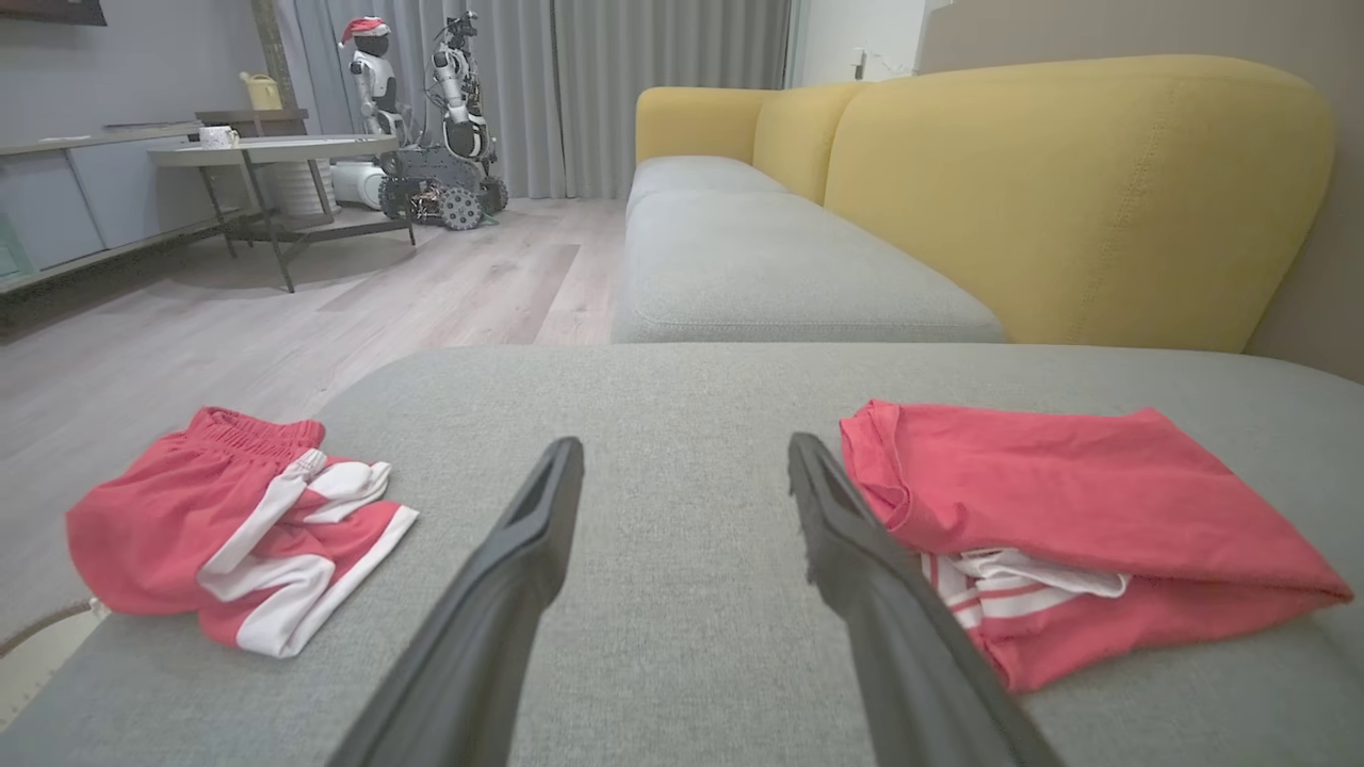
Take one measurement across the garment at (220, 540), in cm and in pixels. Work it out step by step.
Actual span ≈ 12.9 cm
Edge pixels: (154, 614), (323, 427)
Span in pixels = √((323 - 154)² + (614 - 427)²) = 252 px
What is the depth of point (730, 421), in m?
0.38
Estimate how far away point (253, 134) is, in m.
2.18
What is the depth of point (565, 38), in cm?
312.8
